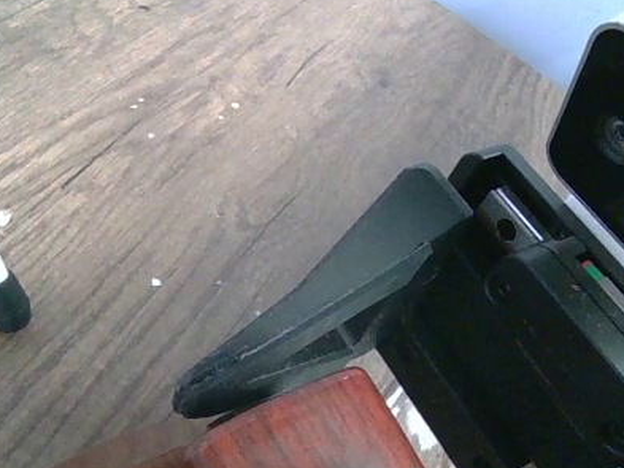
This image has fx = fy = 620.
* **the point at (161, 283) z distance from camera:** 0.331 meters
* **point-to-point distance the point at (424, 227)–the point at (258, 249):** 0.232 meters
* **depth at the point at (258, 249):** 0.369 meters
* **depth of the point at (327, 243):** 0.393 meters
